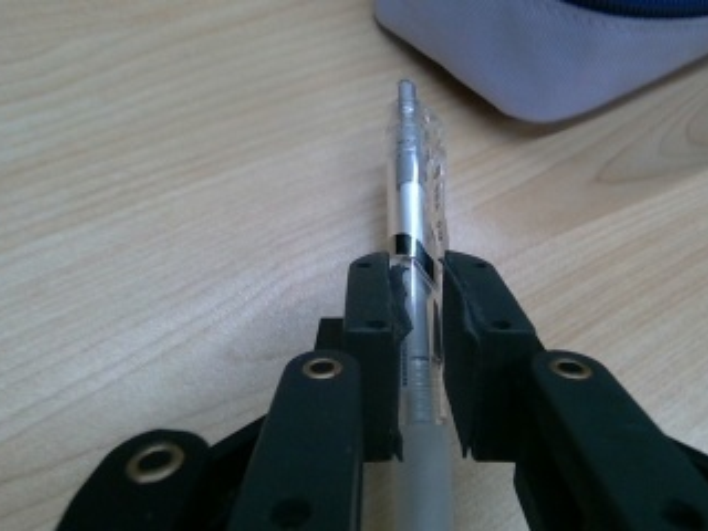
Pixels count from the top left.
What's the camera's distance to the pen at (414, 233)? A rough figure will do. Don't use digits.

Eleven centimetres

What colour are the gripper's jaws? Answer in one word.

Black

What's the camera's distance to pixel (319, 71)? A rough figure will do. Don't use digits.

Seventeen centimetres

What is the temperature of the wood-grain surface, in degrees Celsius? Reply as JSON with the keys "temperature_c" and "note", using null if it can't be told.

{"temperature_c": null, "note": "The surface's temperature can't be told from a photo."}

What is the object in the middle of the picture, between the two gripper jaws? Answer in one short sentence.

It is a pen with a clear barrel.

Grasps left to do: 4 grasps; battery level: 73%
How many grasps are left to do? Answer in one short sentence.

There are 4 grasps left to do.

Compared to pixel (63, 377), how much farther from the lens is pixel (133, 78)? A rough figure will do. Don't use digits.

Five centimetres

